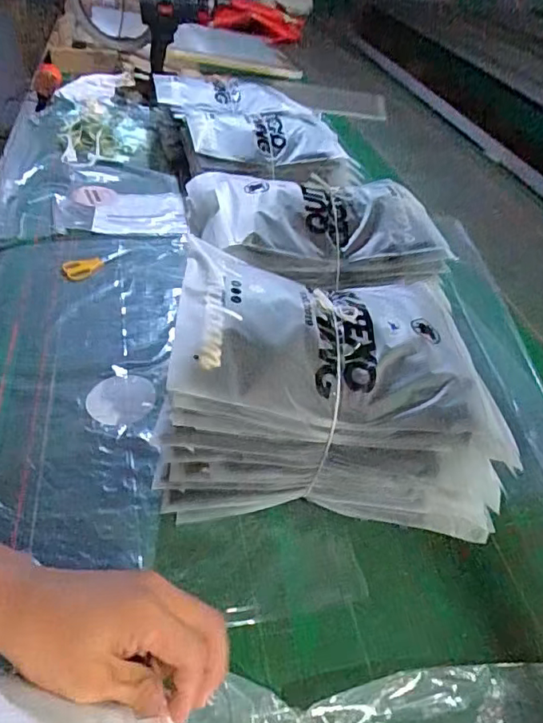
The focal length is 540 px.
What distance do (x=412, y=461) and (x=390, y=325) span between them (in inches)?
5.69

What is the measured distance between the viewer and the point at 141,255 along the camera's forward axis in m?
1.010

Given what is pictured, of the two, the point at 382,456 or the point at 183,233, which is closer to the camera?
the point at 382,456

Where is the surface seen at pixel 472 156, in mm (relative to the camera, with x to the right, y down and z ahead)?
(897, -918, 2402)

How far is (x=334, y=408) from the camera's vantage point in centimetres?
50.9

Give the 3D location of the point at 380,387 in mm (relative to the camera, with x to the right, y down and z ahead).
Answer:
(106, 25, 523)

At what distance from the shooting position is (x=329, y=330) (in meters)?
0.541

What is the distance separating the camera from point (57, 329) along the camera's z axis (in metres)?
0.821

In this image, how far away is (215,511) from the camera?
1.872 ft

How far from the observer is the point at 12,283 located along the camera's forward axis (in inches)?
36.23

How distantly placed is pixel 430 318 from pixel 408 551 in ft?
0.850

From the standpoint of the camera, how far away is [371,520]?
1.988ft

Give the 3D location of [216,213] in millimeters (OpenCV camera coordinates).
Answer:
(-83, -222, 806)

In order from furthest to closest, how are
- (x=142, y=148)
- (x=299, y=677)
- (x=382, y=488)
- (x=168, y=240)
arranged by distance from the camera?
1. (x=142, y=148)
2. (x=168, y=240)
3. (x=382, y=488)
4. (x=299, y=677)

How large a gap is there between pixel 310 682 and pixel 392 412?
256 millimetres

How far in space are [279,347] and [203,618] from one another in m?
0.251

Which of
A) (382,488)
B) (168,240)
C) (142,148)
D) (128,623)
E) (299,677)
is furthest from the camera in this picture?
(142,148)

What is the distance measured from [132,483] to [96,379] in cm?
18.9

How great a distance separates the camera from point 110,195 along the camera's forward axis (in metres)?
1.155

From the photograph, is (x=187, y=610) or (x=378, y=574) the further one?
(x=378, y=574)

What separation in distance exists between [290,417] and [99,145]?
3.683 feet

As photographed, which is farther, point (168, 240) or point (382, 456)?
point (168, 240)

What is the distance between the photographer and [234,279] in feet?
1.768
